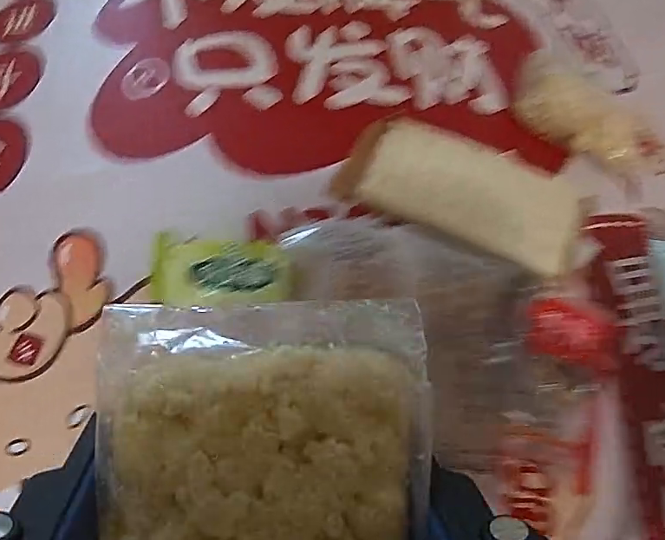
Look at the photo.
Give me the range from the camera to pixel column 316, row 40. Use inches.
12.3 in
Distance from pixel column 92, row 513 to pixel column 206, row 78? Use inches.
10.1 in
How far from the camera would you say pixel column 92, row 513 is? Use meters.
0.081 m
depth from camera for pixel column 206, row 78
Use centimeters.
28.5 cm
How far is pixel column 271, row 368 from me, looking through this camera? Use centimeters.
8.6 cm
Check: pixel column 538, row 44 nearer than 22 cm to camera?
No
